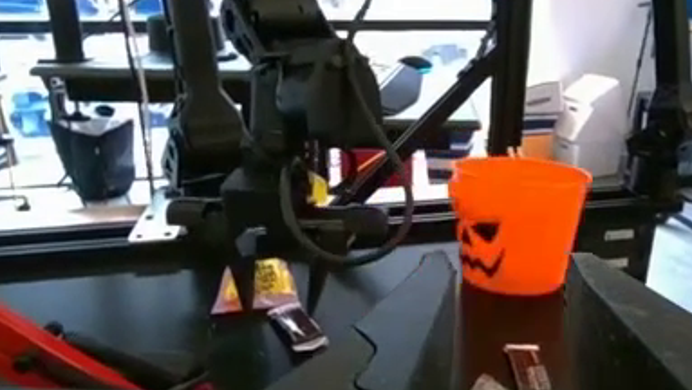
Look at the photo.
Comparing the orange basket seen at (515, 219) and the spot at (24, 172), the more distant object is the spot at (24, 172).
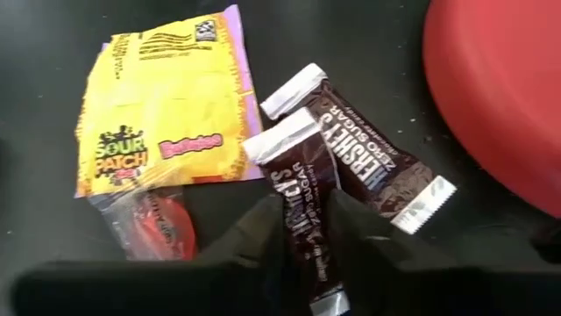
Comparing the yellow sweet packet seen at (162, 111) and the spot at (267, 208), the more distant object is the yellow sweet packet seen at (162, 111).
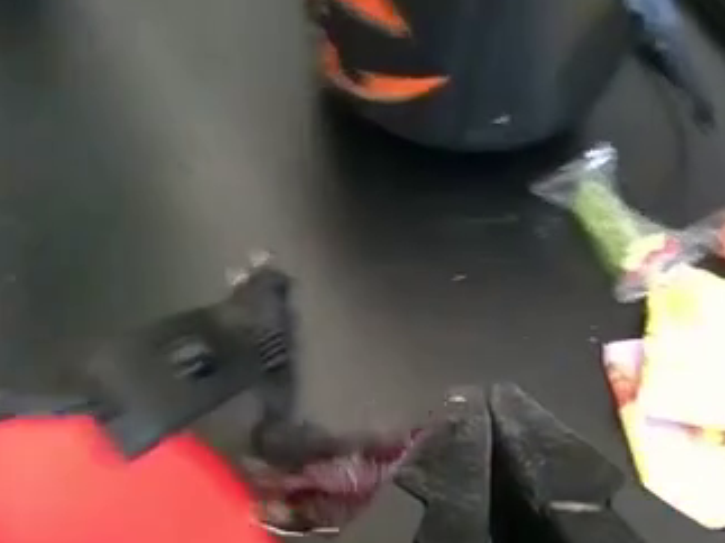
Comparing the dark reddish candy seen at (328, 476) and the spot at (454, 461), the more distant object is the dark reddish candy seen at (328, 476).
